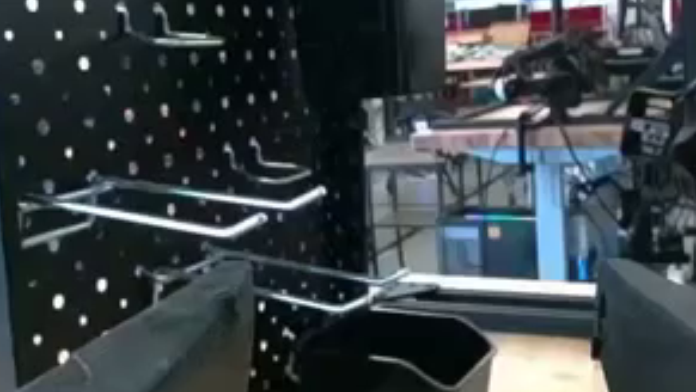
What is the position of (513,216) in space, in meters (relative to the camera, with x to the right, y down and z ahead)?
(0.550, 0.066, 2.580)

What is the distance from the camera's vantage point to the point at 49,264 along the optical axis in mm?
329

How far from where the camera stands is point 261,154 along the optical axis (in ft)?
1.53

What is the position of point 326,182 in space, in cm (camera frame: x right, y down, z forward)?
(-1.4, -0.9, 53.1)

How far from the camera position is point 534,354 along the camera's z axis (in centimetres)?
72.3

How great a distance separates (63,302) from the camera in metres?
0.34

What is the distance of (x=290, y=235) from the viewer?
0.50 metres

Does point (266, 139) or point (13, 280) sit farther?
point (266, 139)

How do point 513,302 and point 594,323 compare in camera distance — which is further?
point 513,302

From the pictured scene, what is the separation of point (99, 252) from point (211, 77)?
0.12 m

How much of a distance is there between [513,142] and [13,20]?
2.06 meters

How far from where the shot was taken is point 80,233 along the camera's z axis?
1.126 feet

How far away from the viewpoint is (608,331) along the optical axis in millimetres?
100

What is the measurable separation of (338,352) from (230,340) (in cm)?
41.6

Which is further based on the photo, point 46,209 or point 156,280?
point 156,280

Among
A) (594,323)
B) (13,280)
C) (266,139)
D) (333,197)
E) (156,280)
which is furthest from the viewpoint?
(594,323)

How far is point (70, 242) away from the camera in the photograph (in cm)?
33.9

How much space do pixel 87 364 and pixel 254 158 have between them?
1.274 ft

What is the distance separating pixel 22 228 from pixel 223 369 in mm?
250

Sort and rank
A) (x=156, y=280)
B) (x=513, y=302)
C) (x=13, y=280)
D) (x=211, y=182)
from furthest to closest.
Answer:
(x=513, y=302) > (x=211, y=182) > (x=156, y=280) > (x=13, y=280)

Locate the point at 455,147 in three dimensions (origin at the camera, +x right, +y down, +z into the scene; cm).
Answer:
(33.2, -15.2, 238.1)

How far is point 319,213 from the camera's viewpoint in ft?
1.73

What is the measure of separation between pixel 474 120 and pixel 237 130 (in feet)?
6.66
